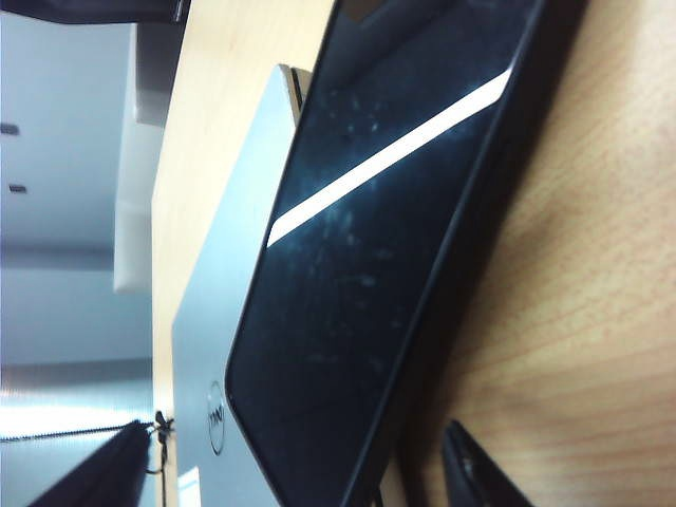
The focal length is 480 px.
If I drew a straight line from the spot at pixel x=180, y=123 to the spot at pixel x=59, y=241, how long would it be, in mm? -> 2680mm
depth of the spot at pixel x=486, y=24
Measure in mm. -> 99mm
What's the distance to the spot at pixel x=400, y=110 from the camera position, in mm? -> 119mm
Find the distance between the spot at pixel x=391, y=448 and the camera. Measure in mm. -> 119mm
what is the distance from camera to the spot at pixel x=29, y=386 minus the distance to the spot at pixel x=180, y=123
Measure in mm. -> 1983mm
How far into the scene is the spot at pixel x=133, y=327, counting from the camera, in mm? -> 2880mm
